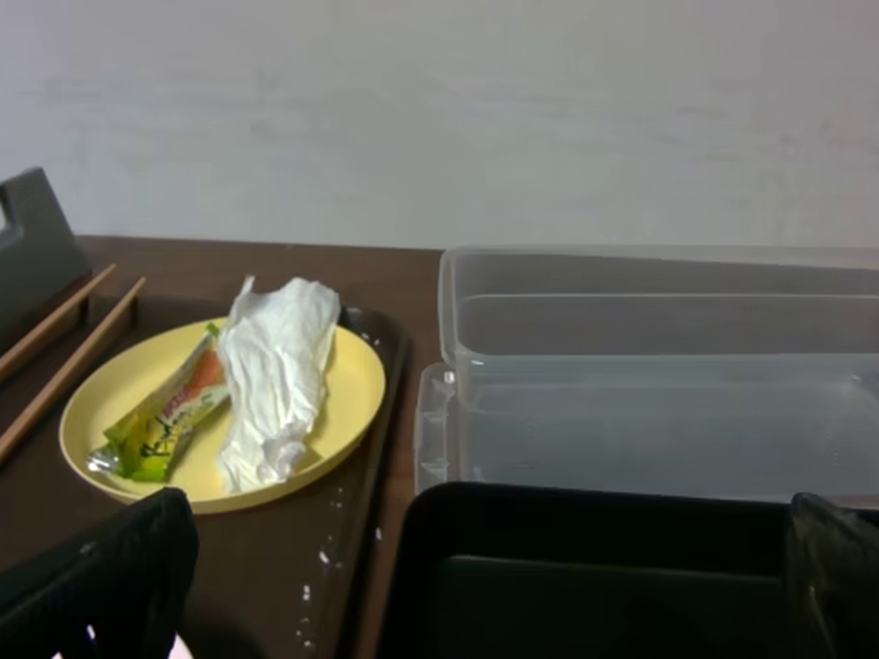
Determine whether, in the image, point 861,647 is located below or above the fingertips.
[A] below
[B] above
[A] below

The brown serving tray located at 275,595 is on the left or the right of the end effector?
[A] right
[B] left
[B] left

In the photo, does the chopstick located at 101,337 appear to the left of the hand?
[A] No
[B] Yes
[B] Yes

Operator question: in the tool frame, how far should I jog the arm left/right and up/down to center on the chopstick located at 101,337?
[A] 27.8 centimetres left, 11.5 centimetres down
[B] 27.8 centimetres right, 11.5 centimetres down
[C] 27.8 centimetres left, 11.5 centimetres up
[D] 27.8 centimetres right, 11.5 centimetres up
[A] 27.8 centimetres left, 11.5 centimetres down

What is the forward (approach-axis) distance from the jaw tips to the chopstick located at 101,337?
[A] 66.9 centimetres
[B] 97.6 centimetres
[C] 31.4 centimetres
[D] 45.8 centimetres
[C] 31.4 centimetres

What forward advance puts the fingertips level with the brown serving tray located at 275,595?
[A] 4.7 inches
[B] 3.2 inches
[A] 4.7 inches

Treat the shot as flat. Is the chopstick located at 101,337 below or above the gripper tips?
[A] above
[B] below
[A] above

